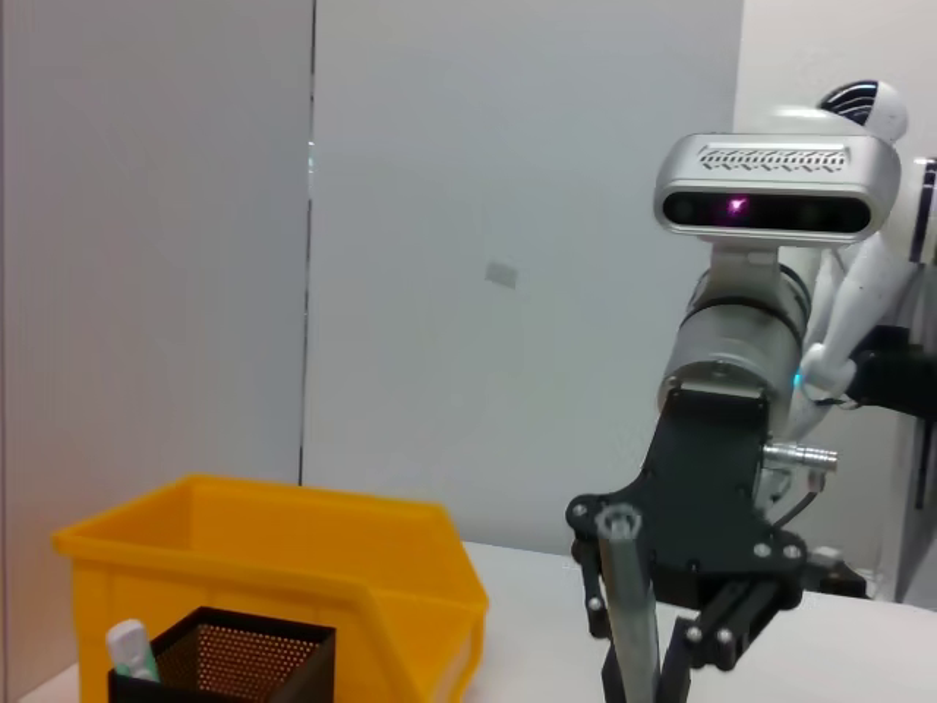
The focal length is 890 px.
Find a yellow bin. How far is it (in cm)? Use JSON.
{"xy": [290, 530], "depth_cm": 60.2}
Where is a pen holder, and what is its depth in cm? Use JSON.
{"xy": [220, 655], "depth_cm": 43.4}
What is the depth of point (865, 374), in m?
1.933
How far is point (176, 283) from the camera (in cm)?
68.2
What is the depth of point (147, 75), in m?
0.631
